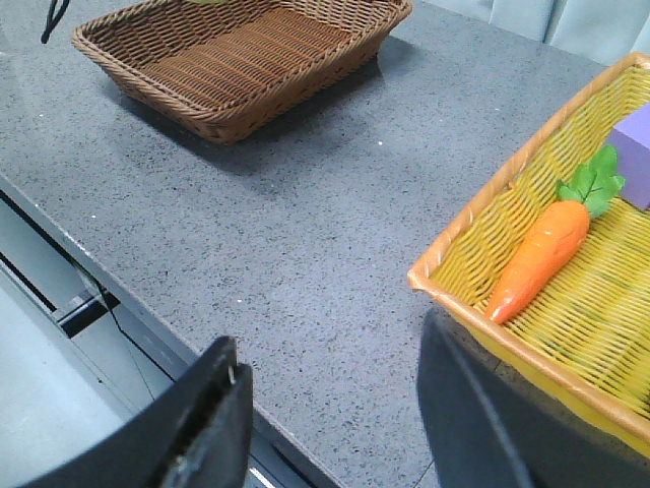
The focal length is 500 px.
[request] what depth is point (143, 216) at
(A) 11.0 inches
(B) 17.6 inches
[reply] B
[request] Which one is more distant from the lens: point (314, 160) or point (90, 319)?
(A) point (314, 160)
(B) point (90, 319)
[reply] B
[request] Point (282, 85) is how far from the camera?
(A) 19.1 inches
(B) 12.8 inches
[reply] A
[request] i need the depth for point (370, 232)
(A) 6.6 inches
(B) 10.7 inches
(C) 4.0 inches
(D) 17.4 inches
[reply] D
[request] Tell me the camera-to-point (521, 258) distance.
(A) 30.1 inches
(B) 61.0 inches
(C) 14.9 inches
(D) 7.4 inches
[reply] C
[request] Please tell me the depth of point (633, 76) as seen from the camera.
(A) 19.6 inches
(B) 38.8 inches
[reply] A
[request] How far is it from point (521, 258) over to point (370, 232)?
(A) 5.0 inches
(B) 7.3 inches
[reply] A
